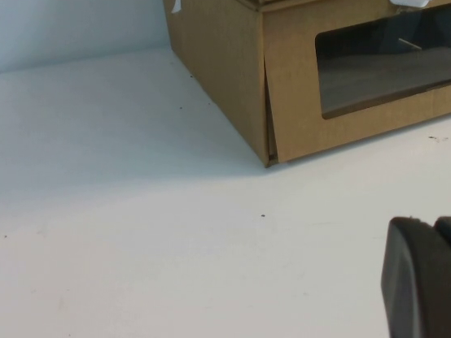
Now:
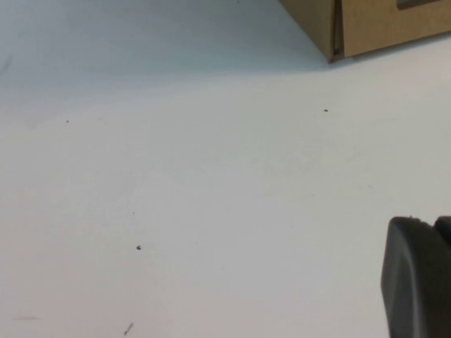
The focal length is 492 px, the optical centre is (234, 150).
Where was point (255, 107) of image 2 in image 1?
[195, 214]
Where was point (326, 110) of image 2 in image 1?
[262, 216]
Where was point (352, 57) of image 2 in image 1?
[287, 162]
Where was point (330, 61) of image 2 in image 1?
[266, 165]
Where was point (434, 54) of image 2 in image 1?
[360, 157]
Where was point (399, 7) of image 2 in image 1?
[324, 117]
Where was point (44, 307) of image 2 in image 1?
out of view
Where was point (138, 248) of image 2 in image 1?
out of view
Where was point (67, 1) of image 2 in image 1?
[13, 109]
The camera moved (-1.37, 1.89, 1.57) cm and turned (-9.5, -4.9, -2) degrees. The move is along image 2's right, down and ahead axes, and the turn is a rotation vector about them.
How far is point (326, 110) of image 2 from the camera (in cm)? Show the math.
Same point in image 1: (262, 216)
Lens distortion: small
With the camera's turn undone = (262, 216) rotated by (9.5, 4.9, 2) degrees = (303, 136)
Disparity in y = 136 − 110 = 26 px
Pixels from centre = 136 − 150 = -14 px
Depth = (focal length × move down − pixels from centre × move ahead) ÷ disparity = (492 × 1.89 − (-14) × 1.57) ÷ 26 = (929.88 − (-21.98)) ÷ 26 = 951.86 ÷ 26 = 36.6 cm
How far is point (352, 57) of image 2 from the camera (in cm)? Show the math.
Same point in image 1: (287, 162)
Lens distortion: small
With the camera's turn undone = (287, 162) rotated by (9.5, 4.9, 2) degrees = (332, 82)
Disparity in y = 82 − 57 = 25 px
Pixels from centre = 82 − 150 = -68 px
Depth = (focal length × move down − pixels from centre × move ahead) ÷ disparity = (492 × 1.89 − (-68) × 1.57) ÷ 25 = (929.88 − (-106.76)) ÷ 25 = 1036.64 ÷ 25 = 41.5 cm
